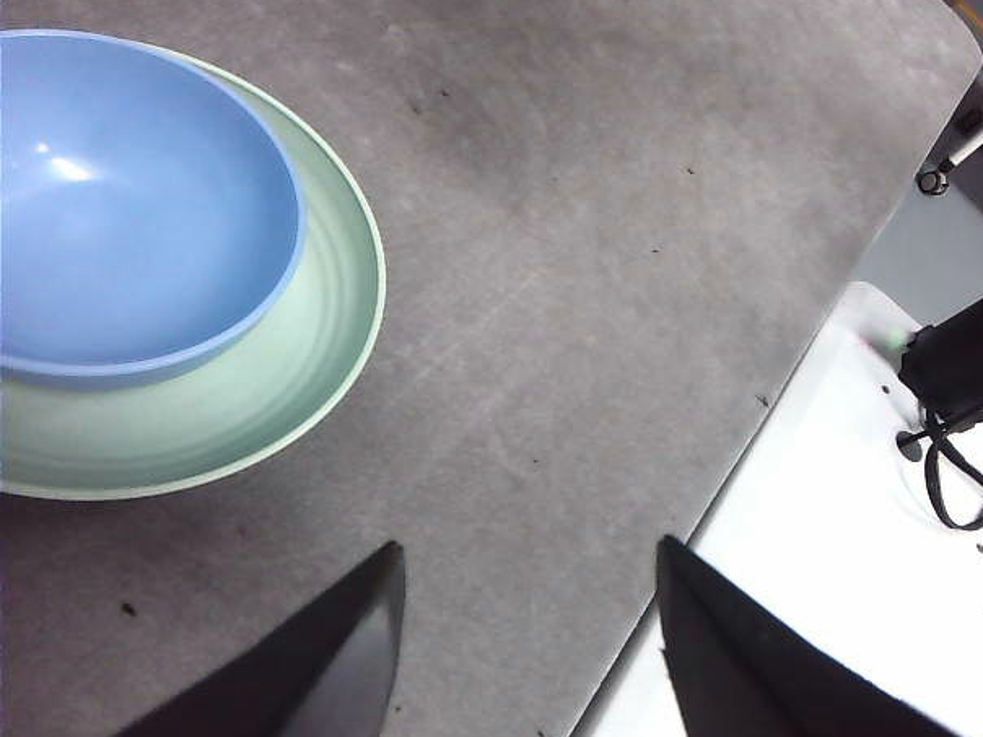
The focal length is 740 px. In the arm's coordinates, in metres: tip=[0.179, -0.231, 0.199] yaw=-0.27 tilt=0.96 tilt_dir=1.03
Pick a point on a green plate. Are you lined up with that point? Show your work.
Green plate: pixel (183, 431)
Going straight down, the gripper lands at: (357, 710)
Error right in the picture: about -0.075 m
Error up in the picture: about 0.081 m
Picture right, in the arm's axes = (cos(yaw), sin(yaw)) = (cos(-0.27), sin(-0.27)) = (0.964, -0.267)
Picture up, in the arm's axes = (-sin(yaw), cos(yaw)) = (0.267, 0.964)
Move = error right * picture right + error up * picture up = -0.075 * (0.964, -0.267) + 0.081 * (0.267, 0.964) = (-0.051, 0.098) m
New position = tip + move = (0.179, -0.231) + (-0.051, 0.098) = (0.128, -0.133) m
Length of the move = sqrt((-0.051)^2 + 0.098^2) = 0.110 m
Lined up (within 0.02 m)? 0.110 >= 0.02, so no
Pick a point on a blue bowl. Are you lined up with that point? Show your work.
Blue bowl: pixel (153, 212)
Going straight down, the gripper lands at: (357, 710)
Error right in the picture: about -0.105 m
Error up in the picture: about 0.167 m
Picture right, in the arm's axes = (cos(yaw), sin(yaw)) = (cos(-0.27), sin(-0.27)) = (0.964, -0.267)
Picture up, in the arm's axes = (-sin(yaw), cos(yaw)) = (0.267, 0.964)
Move = error right * picture right + error up * picture up = -0.105 * (0.964, -0.267) + 0.167 * (0.267, 0.964) = (-0.057, 0.189) m
New position = tip + move = (0.179, -0.231) + (-0.057, 0.189) = (0.122, -0.042) m
Length of the move = sqrt((-0.057)^2 + 0.189^2) = 0.197 m
Lined up (within 0.02 m)? 0.197 >= 0.02, so no
